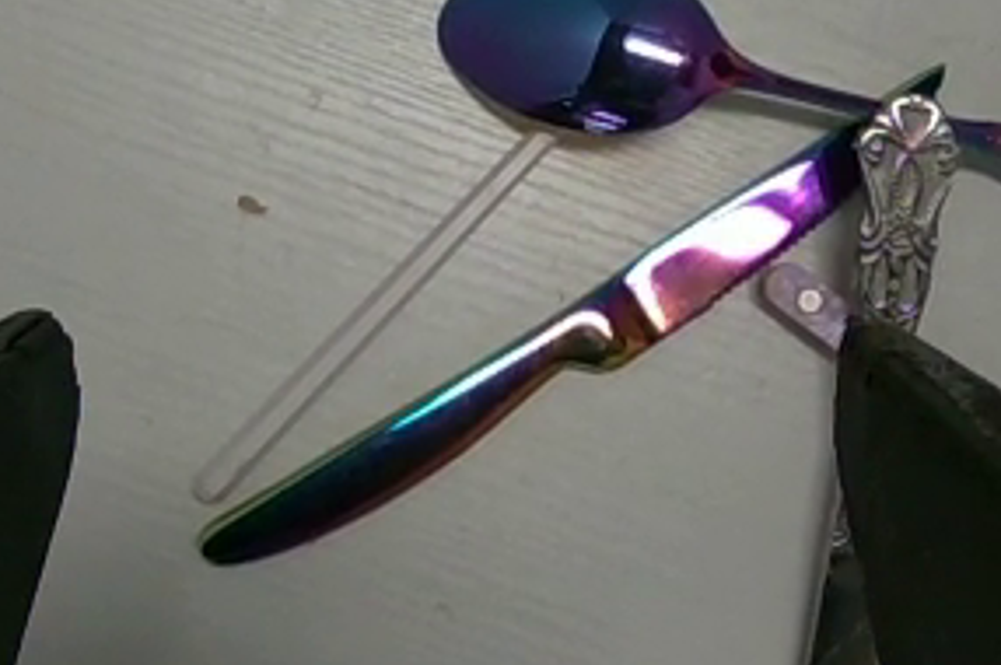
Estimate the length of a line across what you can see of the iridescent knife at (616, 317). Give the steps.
Real size ~ 18.2 cm
Endpoints: (226, 564), (859, 165)
Size in pixels = sqrt((859 - 226)**2 + (564 - 165)**2) = 748 px
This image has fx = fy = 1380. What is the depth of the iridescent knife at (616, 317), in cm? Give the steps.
Depth = focal length * real size / size in pixels = 1380 * 18.2 / 748 = 33.6 cm
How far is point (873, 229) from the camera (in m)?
0.345
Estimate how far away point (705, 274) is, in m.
0.338
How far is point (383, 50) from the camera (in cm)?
33.3
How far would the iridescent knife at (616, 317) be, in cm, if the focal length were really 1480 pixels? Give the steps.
Depth = focal length * real size / size in pixels = 1480 * 18.2 / 748 = 36.0 cm
